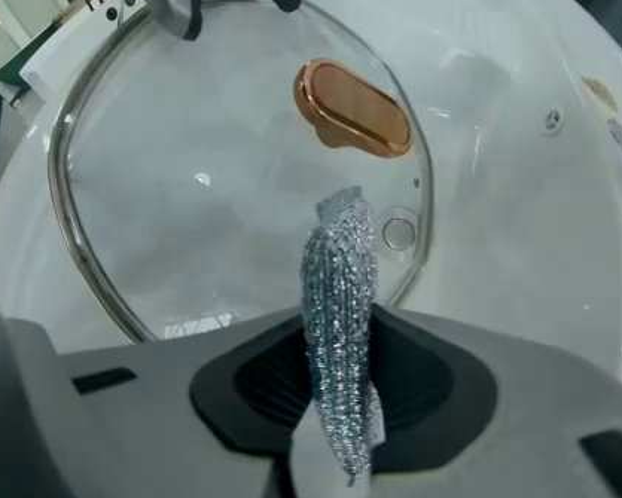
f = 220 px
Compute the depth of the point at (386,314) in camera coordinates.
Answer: 9.8 centimeters
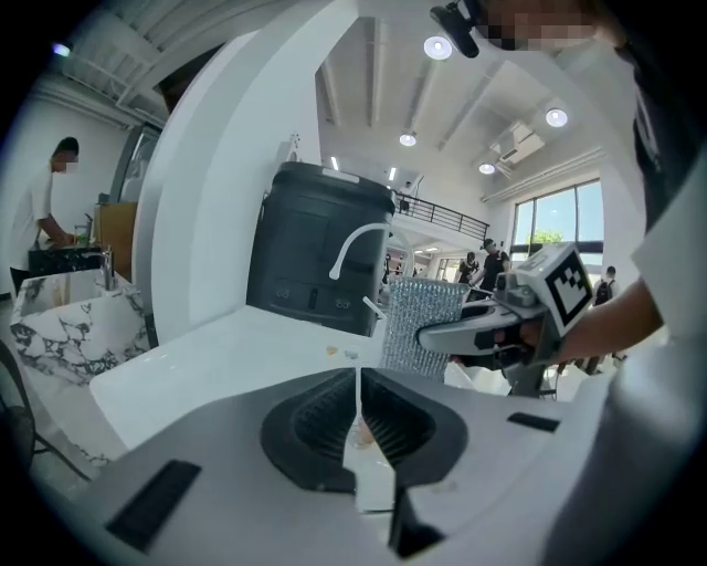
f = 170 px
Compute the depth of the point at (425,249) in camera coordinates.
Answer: 581.2 centimeters
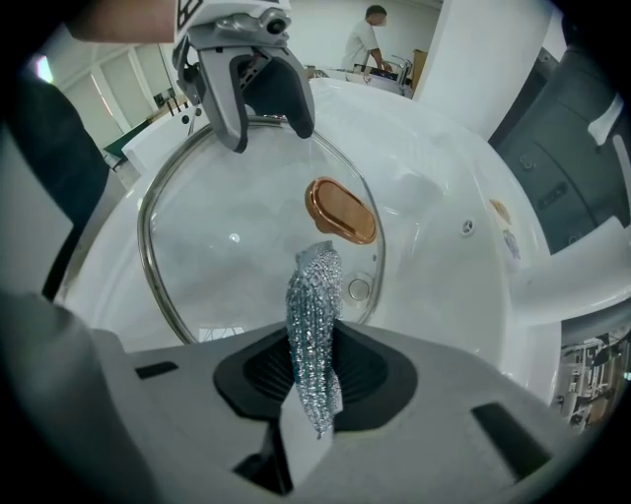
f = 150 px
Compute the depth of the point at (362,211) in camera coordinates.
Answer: 12.1 centimeters
